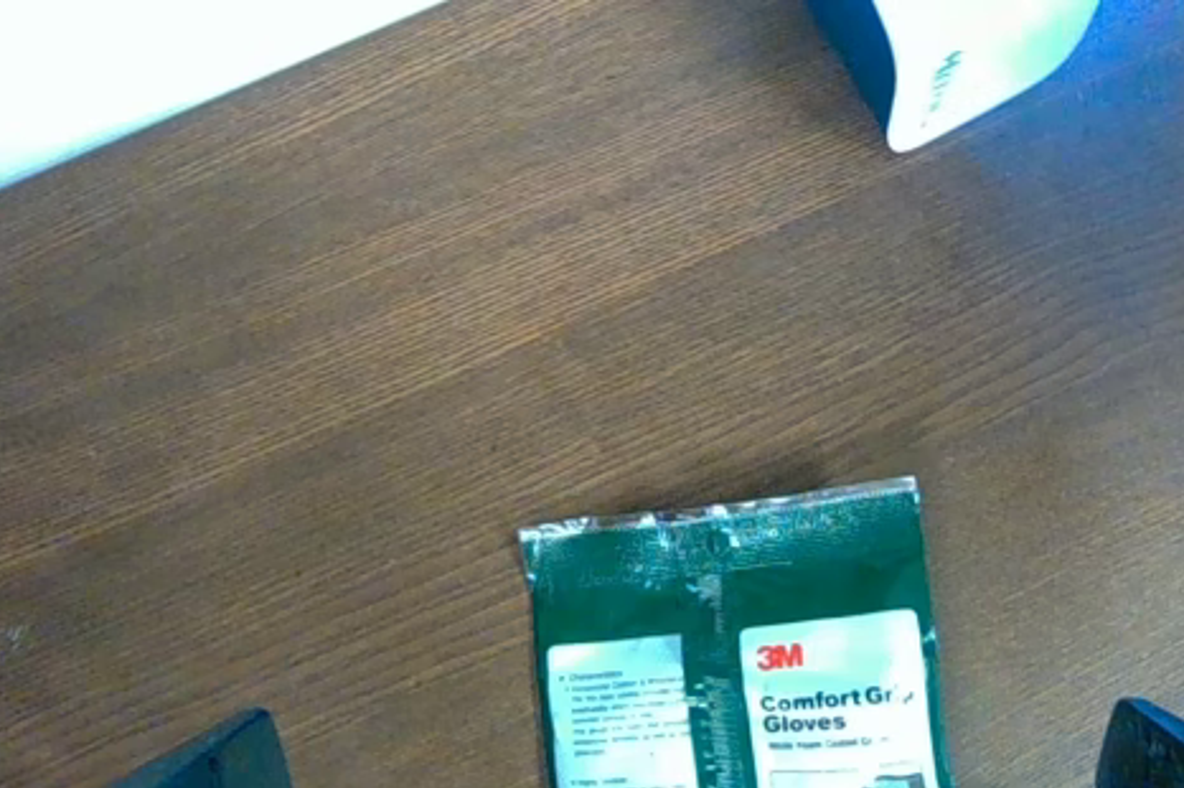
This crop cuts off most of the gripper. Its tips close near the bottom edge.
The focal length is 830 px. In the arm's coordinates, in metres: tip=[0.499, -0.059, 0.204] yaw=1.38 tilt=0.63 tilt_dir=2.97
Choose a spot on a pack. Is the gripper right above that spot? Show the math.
Pack: pixel (748, 700)
Going straight down, the gripper lands at: (705, 653)
Gap right in the image ≈ 0.014 m
Gap up in the image ≈ -0.016 m
Image right, in the arm's axes = (cos(yaw), sin(yaw)) = (cos(1.38), sin(1.38)) = (0.190, 0.982)
Image up, in the arm's axes = (-sin(yaw), cos(yaw)) = (-0.982, 0.190)
Move = gap right × image right + gap up × image up = 0.014 × (0.190, 0.982) + (-0.016) × (-0.982, 0.190) = (0.018, 0.011) m
New position = tip + move = (0.499, -0.059) + (0.018, 0.011) = (0.517, -0.048) m
Distance to move = √(0.018² + 0.011²) = 0.021 m
Lined up (within 0.02 m)? 0.021 ≥ 0.02, so no
